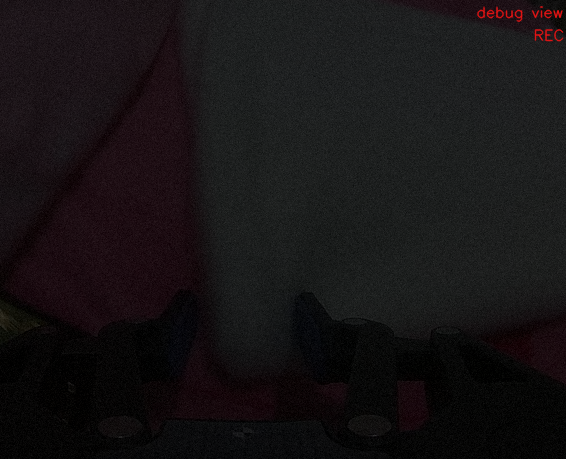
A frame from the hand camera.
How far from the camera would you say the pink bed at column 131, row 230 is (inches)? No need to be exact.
7
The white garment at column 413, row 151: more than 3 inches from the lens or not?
Yes
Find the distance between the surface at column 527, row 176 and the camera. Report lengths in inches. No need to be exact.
8
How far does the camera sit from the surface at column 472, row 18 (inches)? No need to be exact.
16
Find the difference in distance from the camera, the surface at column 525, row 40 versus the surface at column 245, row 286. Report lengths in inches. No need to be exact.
8
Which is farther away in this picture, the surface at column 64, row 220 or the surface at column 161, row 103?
surface at column 161, row 103
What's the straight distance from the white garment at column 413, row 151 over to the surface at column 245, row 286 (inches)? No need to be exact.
4
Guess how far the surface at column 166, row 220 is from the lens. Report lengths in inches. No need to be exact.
7
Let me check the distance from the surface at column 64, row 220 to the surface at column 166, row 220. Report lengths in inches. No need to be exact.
2
